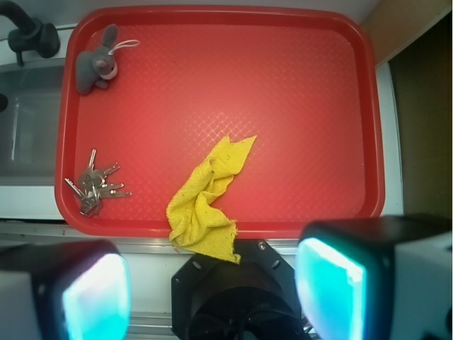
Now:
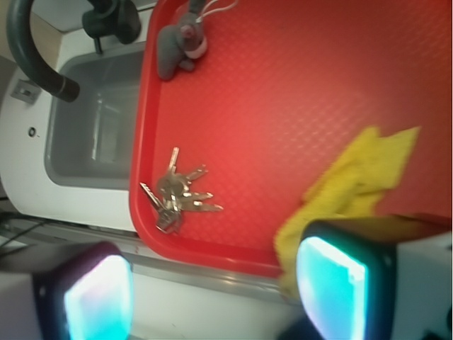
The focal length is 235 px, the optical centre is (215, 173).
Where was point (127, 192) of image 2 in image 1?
[52, 187]
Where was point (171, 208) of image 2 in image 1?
[92, 197]
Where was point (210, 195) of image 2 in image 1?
[122, 185]
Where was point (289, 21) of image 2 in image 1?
[178, 58]
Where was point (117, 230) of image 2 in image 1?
[43, 219]
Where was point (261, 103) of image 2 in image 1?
[158, 117]
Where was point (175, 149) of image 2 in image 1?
[94, 150]
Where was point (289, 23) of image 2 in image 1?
[178, 60]
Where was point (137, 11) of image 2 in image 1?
[56, 30]
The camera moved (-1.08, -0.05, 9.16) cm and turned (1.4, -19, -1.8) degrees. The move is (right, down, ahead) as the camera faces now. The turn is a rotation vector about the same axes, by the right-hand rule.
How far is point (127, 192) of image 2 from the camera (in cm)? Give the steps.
Match in image 1: (52, 187)
Lens distortion: too large to triangulate
Depth by eye ~ 25.2 cm
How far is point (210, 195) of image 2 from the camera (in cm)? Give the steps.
Match in image 1: (122, 185)
Lens distortion: small
Corrected for the turn = (122, 185) rotated by (-1.4, 19, 1.8) degrees = (204, 188)
Parallax in y = 188 - 195 = -7 px, too small to triangulate
Depth by eye ~ 21.3 cm
